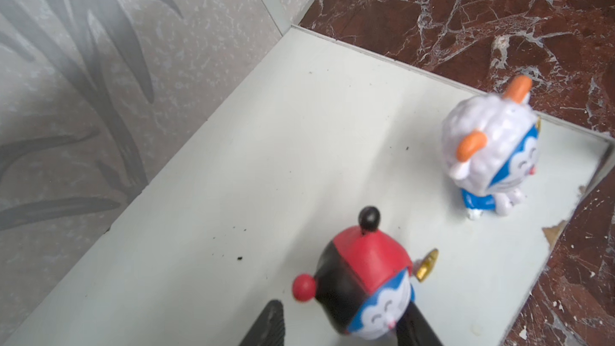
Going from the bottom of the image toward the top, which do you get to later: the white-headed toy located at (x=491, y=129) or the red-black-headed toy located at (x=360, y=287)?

the white-headed toy

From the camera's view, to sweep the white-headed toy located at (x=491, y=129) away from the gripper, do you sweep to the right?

yes

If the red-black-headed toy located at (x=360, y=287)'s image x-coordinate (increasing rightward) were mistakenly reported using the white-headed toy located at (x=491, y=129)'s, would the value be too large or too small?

too large

